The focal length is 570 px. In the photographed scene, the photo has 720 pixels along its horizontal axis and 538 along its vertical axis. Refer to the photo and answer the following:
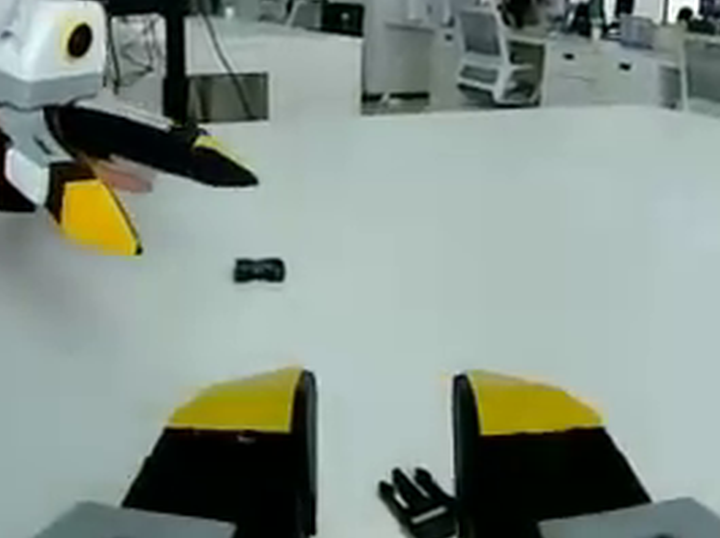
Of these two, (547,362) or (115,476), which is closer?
(115,476)

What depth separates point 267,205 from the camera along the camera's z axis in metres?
0.454

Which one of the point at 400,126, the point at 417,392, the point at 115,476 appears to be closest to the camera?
the point at 115,476

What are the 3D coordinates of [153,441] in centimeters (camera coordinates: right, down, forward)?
(-7.9, 7.0, 20.7)

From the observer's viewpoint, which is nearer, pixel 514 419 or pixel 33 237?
pixel 514 419

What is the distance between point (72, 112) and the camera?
1.100ft

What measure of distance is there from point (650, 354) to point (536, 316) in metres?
0.067

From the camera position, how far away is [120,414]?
218mm

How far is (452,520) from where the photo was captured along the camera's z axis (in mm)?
178

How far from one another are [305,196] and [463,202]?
132 millimetres

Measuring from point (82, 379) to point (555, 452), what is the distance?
0.212 meters

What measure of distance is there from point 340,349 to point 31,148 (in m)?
0.208

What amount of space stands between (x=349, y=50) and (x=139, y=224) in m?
2.018

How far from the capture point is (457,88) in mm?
3730

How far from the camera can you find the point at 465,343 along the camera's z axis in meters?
0.284

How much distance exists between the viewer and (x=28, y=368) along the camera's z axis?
234mm

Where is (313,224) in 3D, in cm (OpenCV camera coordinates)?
(-3.4, -3.3, 42.1)

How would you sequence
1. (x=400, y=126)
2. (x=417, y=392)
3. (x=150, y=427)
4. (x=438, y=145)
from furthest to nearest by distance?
(x=400, y=126) > (x=438, y=145) > (x=417, y=392) > (x=150, y=427)

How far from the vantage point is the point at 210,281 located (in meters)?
0.333

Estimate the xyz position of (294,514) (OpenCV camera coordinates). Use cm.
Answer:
(-0.9, 3.5, 7.5)

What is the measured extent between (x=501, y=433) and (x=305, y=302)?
226 millimetres

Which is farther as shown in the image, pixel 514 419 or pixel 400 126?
pixel 400 126

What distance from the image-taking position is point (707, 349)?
0.868ft
